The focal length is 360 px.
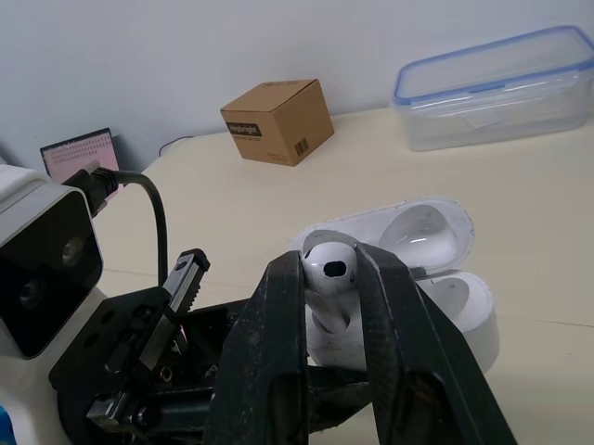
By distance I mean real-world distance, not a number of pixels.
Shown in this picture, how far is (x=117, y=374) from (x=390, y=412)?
0.282 ft

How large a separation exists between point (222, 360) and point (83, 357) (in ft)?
0.271

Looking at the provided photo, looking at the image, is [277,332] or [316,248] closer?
[277,332]

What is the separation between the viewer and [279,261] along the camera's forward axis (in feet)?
0.286

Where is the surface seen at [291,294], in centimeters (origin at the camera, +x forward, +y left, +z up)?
(7.3, 0.1, -1.4)

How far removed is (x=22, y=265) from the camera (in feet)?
0.324

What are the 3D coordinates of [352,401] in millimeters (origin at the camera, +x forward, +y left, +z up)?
(99, -15, -49)

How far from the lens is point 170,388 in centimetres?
11.4

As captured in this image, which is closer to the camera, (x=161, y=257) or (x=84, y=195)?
(x=84, y=195)

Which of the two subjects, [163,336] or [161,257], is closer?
[163,336]

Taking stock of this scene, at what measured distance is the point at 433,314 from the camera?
6.7 centimetres

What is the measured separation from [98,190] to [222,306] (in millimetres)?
65

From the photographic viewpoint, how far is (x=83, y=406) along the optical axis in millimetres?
109

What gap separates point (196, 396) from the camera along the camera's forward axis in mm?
107

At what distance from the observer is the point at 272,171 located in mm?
610

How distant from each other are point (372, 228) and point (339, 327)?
3.1 centimetres

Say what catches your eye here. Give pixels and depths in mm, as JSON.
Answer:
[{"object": "white earbud", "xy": [330, 263], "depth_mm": 93}, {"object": "case", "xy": [459, 301], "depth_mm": 97}]

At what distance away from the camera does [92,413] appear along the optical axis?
0.348ft
